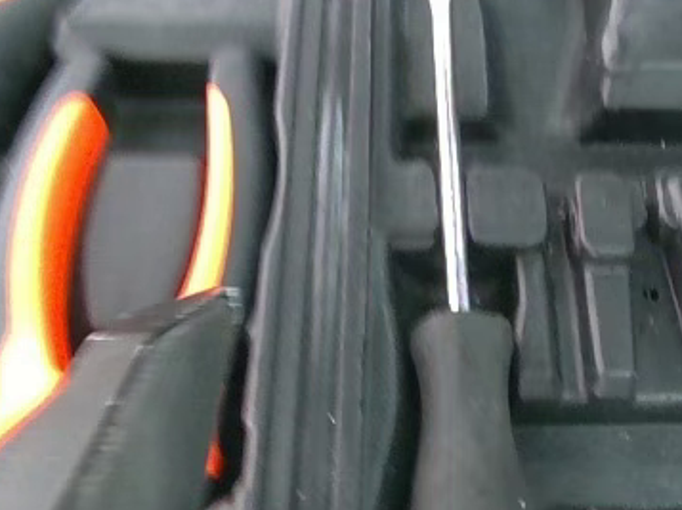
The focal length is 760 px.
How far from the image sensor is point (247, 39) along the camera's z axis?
0.182 m

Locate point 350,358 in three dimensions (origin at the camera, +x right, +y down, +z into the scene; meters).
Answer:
(0.002, 0.019, 0.138)

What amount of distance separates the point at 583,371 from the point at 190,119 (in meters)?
0.107

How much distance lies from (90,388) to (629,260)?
0.113m

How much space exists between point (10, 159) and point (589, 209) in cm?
12.5

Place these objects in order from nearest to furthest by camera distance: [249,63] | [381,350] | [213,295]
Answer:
[213,295]
[381,350]
[249,63]

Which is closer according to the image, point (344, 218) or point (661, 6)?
point (344, 218)

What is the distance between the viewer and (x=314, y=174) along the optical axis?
15.8 centimetres

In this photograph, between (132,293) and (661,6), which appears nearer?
(132,293)

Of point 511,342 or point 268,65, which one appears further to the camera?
point 268,65

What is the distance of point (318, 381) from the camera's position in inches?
5.37

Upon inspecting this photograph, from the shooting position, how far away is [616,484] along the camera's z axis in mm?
141

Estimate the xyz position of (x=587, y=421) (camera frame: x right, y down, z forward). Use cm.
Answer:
(4.9, 3.3, 14.5)

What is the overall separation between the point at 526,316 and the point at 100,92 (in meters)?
0.108

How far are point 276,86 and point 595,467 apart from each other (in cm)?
10.7

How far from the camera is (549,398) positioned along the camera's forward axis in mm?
140

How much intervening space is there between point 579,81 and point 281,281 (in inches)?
3.77

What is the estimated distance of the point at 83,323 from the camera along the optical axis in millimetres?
155

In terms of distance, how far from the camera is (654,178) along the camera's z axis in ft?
0.523

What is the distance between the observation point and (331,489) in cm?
12.8

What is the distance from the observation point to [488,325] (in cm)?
14.5

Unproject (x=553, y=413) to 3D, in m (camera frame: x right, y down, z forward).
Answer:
(0.041, 0.031, 0.143)

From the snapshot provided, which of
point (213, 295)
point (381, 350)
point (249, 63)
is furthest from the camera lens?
point (249, 63)
